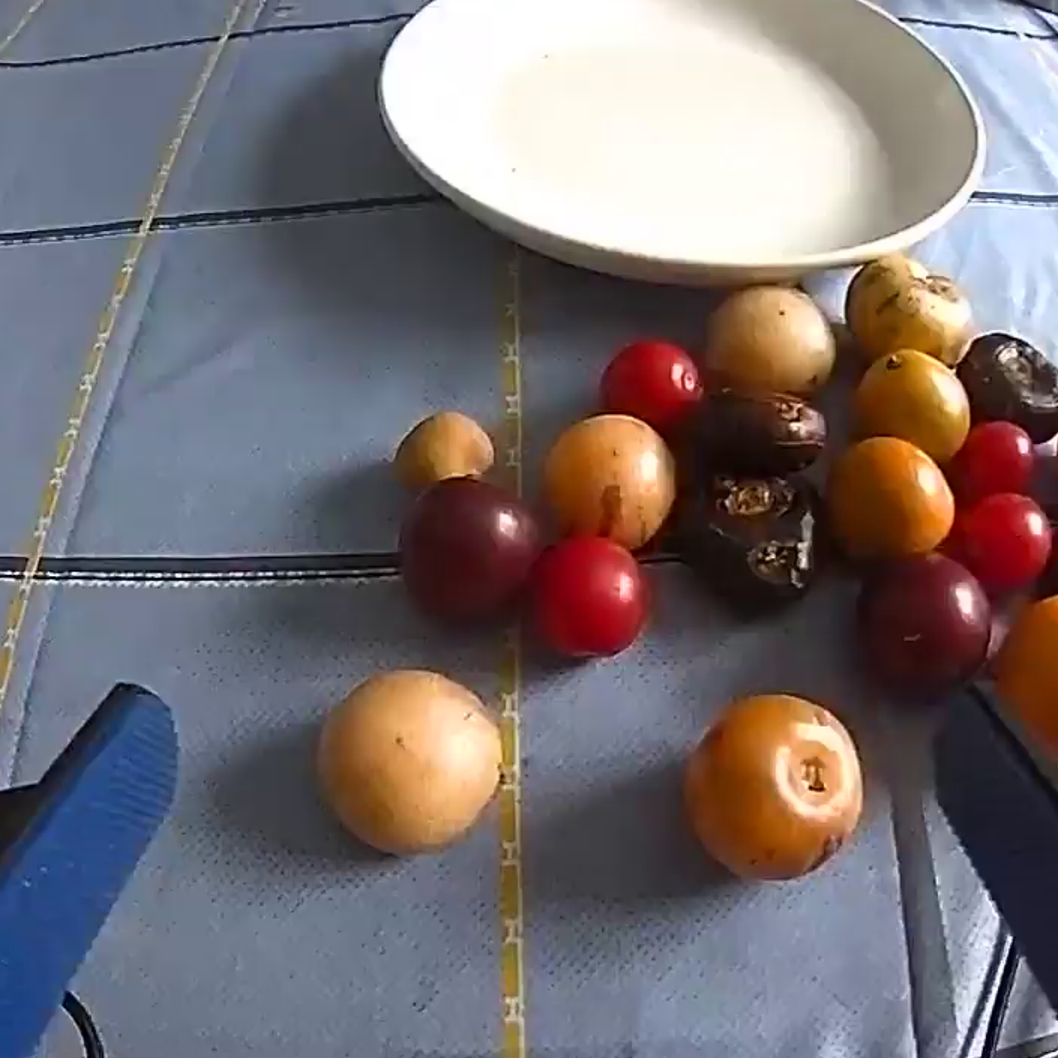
Of the two objects, the pale tan round fruit at pixel <411, 745> and the red tomato at pixel <586, 583>, the one with the shorter real length is the red tomato.
compared to the pale tan round fruit at pixel <411, 745>, the red tomato at pixel <586, 583> is more to the right in this shot.
toward the white ceramic plate at pixel <653, 114>, the camera-relative depth direction for the red tomato at pixel <586, 583>: farther
